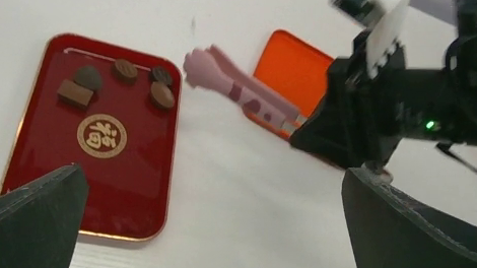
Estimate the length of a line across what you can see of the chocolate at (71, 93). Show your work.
Physical size ≈ 3.7 cm
Edges: (59, 87), (89, 102)
Size in pixels = sqrt((89 - 59)^2 + (102 - 87)^2) = 34 px
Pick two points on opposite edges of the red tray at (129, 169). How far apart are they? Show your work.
Physical size ≈ 17.0 cm
Edges: (24, 117), (172, 160)
Size in pixels = sqrt((172 - 24)^2 + (160 - 117)^2) = 154 px
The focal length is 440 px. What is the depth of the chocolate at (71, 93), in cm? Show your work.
Distance from the camera = focal length * physical size / size in pixels = 440 * 3.7 / 34 = 47.9 cm
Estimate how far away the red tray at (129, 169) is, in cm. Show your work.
Distance from the camera = focal length * physical size / size in pixels = 440 * 17.0 / 154 = 48.6 cm
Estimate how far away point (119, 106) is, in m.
0.531
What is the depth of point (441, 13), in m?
0.938
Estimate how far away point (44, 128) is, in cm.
48.4
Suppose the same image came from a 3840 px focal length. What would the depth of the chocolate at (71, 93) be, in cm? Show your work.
Distance from the camera = focal length * physical size / size in pixels = 3840 * 3.7 / 34 = 417.9 cm
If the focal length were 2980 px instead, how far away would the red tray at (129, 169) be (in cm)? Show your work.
Distance from the camera = focal length * physical size / size in pixels = 2980 * 17.0 / 154 = 329.0 cm
